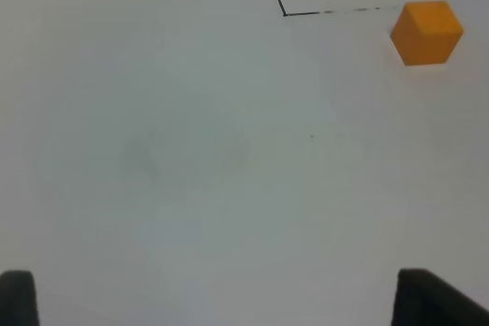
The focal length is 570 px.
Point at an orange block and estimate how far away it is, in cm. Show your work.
Pixel: (427, 33)
Endpoints: (391, 35), (462, 31)
Size in the image = √((462 - 391)² + (35 - 31)²) = 71 px
Real size ≈ 6.1 cm
Depth = focal length × real size / size in the image = 570 × 6.1 / 71 = 49.0 cm
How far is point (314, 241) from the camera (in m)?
0.394
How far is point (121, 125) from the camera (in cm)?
44.2
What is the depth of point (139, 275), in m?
0.367
